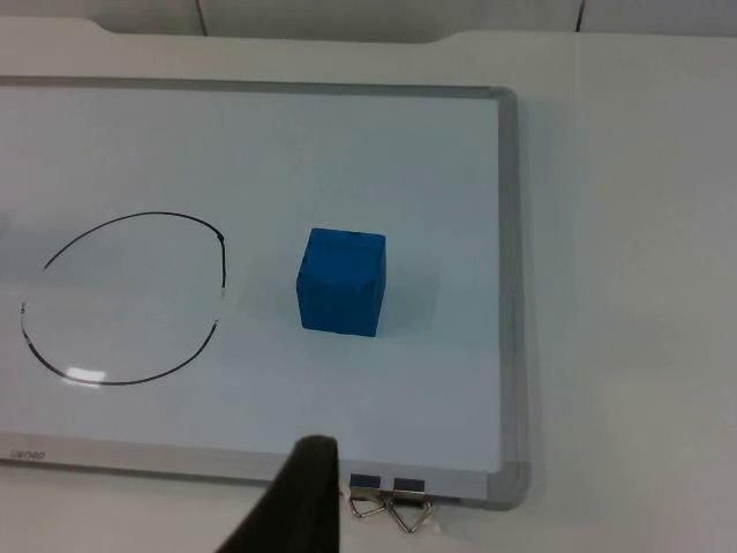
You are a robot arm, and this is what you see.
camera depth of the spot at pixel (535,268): 503mm
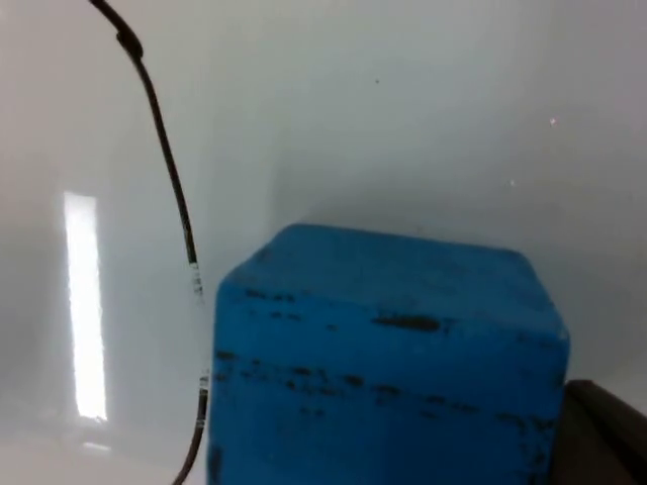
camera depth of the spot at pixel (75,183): 148mm
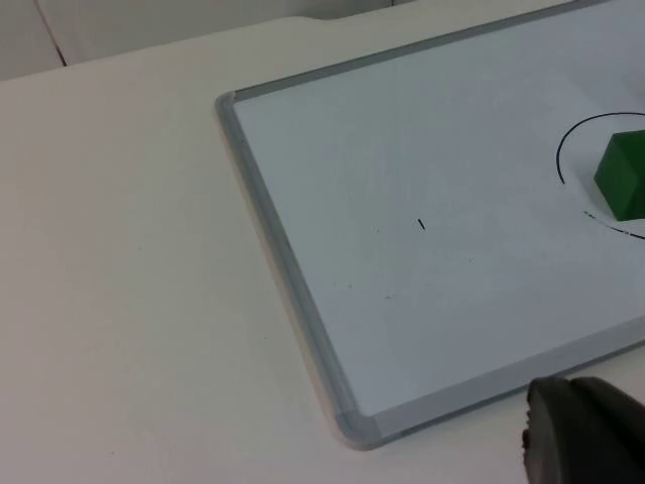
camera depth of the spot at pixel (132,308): 477mm
